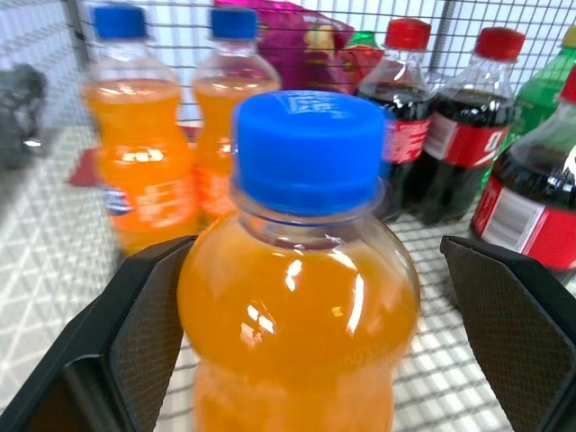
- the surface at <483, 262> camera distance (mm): 81
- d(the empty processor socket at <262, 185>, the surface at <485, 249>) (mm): Not in view.
